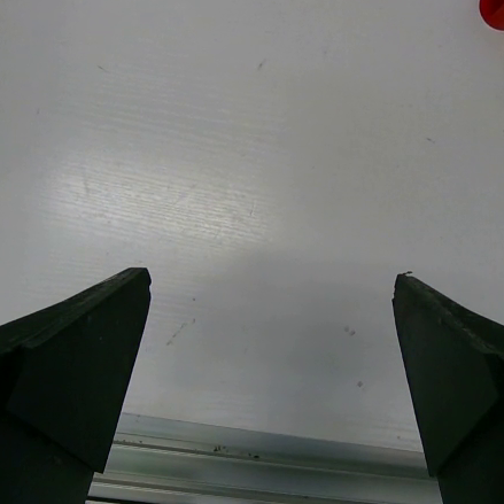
> How far are you from the metal rail at (264,475)? Measure from the fingertips. A rough figure will do. Tell me briefly.
From the fingertips, the distance to the metal rail at (264,475) comes to 10 inches.
